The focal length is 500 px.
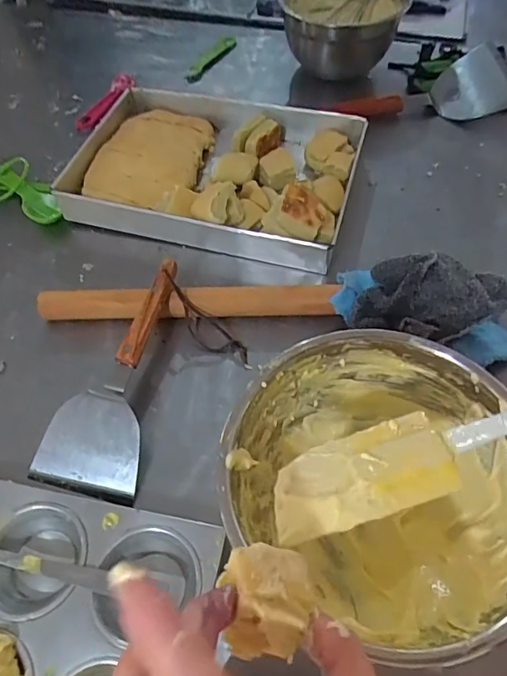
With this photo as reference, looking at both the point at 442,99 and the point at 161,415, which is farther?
the point at 442,99

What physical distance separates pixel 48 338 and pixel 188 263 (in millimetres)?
167

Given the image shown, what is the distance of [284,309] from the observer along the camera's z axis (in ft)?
1.58

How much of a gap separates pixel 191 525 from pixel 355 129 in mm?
479

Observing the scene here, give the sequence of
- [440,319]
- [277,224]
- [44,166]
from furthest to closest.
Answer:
[44,166], [277,224], [440,319]

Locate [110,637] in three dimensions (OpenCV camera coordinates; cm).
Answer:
(-9.0, 18.9, 31.7)

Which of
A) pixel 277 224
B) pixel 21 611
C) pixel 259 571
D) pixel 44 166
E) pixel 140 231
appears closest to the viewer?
pixel 259 571

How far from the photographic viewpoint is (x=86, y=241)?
22.24 inches

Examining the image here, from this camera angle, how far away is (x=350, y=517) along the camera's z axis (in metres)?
0.23

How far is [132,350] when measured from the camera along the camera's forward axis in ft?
1.40

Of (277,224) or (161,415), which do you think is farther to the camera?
(277,224)

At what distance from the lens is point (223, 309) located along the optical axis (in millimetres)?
484

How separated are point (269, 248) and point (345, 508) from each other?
0.33 metres

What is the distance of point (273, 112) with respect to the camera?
602 millimetres

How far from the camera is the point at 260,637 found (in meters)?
0.20

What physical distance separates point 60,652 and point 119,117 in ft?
1.86

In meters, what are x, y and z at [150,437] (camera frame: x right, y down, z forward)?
(-0.087, 0.085, 0.425)

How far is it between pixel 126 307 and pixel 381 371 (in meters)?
0.25

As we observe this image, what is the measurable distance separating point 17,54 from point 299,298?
64.1 centimetres

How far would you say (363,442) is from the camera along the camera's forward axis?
9.93 inches

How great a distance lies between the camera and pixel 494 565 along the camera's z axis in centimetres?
30.7

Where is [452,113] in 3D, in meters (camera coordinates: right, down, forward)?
(0.258, -0.291, 0.650)
